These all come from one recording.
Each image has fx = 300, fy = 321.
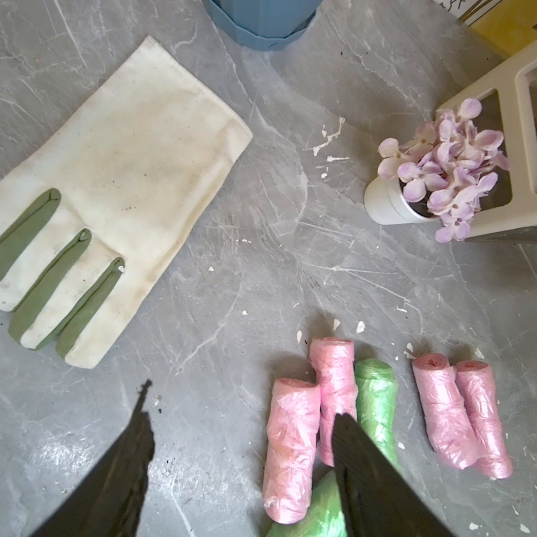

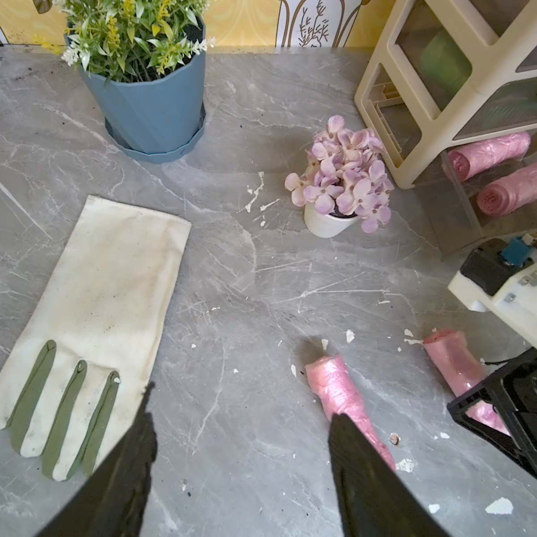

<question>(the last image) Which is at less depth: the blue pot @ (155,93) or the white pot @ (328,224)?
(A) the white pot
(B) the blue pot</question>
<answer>(B) the blue pot</answer>
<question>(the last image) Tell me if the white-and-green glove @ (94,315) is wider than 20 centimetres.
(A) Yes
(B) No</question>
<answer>(B) No</answer>
